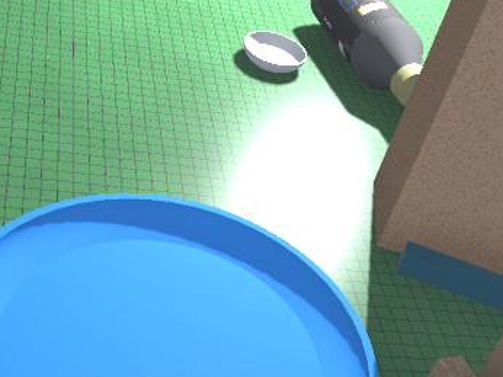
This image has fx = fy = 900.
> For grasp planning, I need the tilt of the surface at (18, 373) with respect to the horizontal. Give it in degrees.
~0 degrees.
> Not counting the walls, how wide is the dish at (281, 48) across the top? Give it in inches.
~2 in.
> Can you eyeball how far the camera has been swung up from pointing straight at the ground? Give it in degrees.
~54 degrees.
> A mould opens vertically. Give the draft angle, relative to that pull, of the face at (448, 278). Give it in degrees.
~1 degree.
